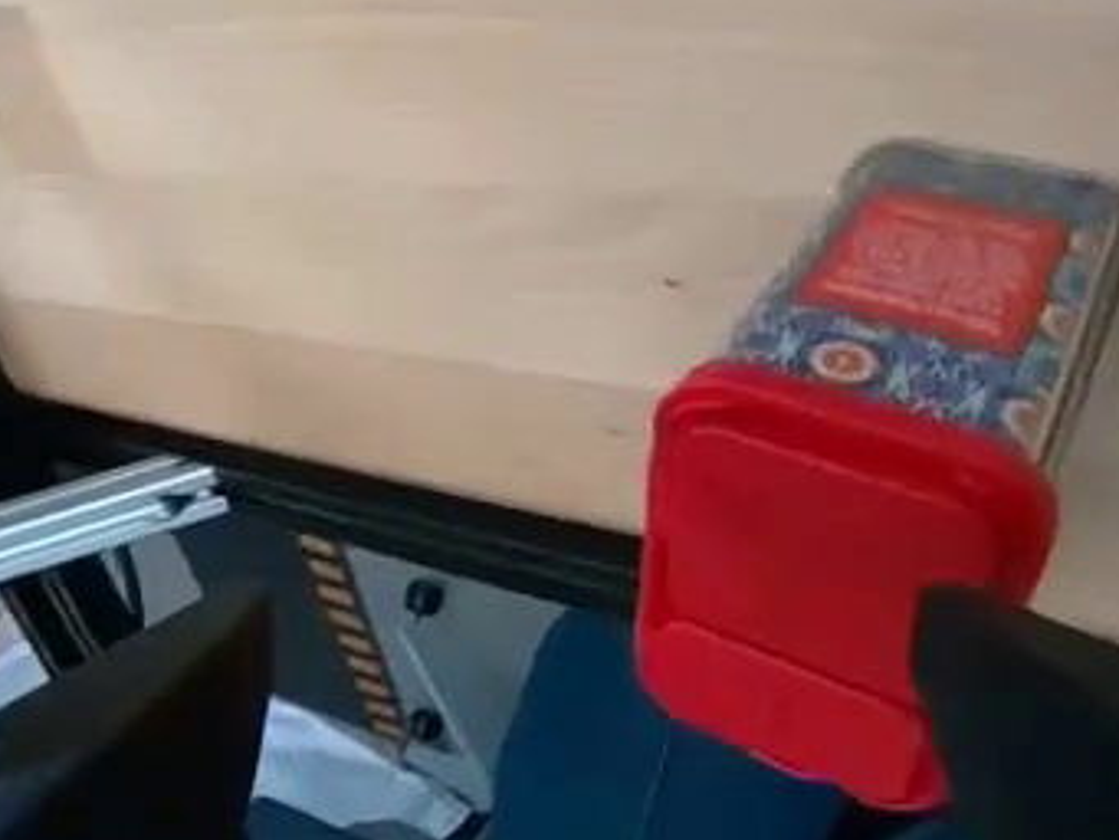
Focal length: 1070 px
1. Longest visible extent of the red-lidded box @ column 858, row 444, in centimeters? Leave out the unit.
10.1
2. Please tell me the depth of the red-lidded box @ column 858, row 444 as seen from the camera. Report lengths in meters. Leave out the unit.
0.117
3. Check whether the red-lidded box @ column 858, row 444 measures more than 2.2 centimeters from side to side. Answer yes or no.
yes
